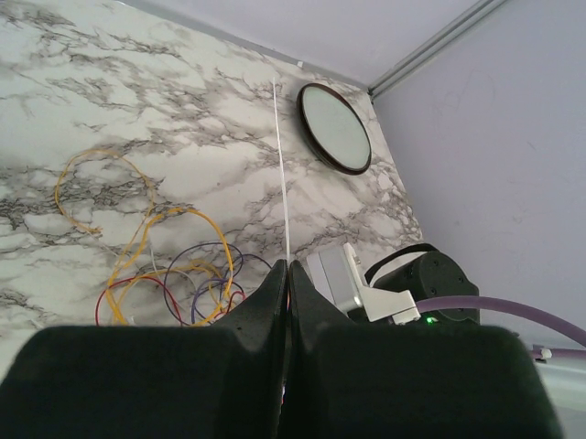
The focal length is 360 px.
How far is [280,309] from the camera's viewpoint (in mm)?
92

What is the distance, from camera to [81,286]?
34.6 cm

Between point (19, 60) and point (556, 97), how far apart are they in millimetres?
878

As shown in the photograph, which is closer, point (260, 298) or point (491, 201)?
point (260, 298)

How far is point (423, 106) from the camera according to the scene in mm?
896

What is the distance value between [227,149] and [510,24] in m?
0.68

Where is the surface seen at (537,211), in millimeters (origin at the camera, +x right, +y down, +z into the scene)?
(502, -19, 730)

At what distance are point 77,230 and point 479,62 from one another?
857mm

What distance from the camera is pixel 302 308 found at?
9.1 cm

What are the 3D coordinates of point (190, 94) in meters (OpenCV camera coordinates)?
(-0.150, -0.186, 0.527)

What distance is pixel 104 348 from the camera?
0.03m

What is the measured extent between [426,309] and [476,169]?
0.67 m

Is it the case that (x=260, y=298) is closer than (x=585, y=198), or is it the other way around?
(x=260, y=298)

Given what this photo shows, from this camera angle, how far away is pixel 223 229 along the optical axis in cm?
47.9

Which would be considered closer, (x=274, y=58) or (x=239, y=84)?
(x=239, y=84)

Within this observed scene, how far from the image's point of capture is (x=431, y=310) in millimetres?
260

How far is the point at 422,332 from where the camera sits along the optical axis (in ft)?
0.11
